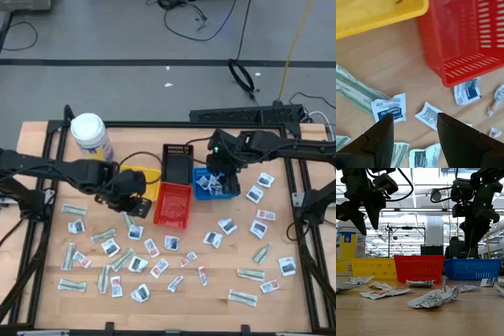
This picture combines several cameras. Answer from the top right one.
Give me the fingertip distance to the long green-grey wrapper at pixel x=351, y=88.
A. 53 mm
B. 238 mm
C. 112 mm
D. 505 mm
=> C
